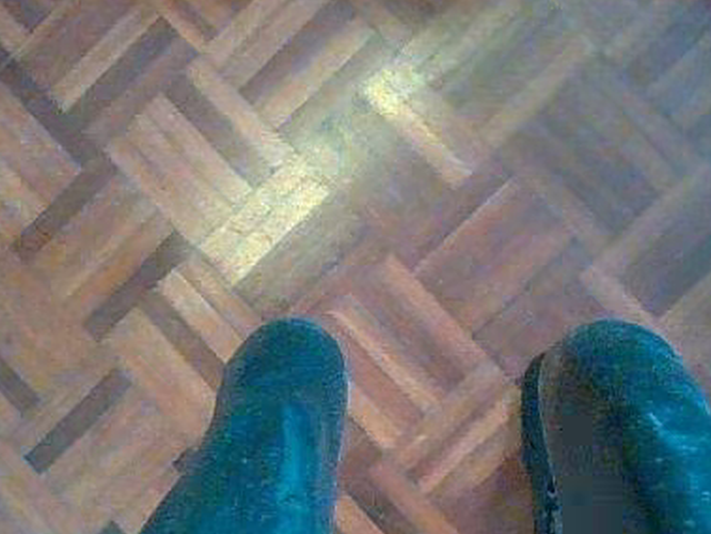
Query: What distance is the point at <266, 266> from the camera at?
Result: Roughly 0.68 m.
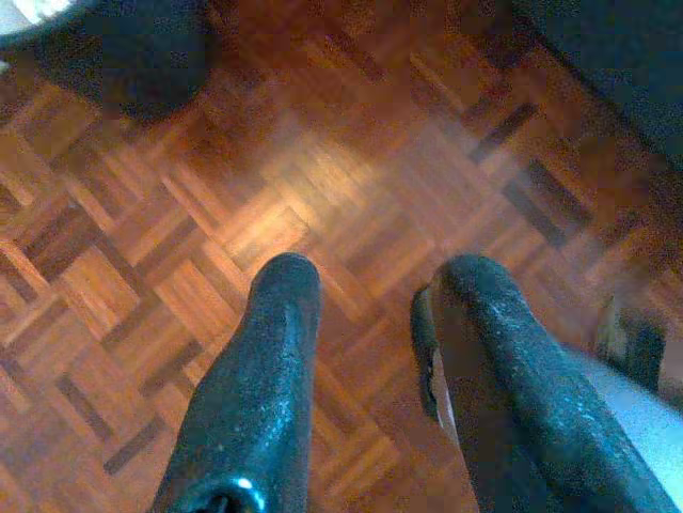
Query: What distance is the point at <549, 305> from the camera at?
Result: Roughly 0.64 m.
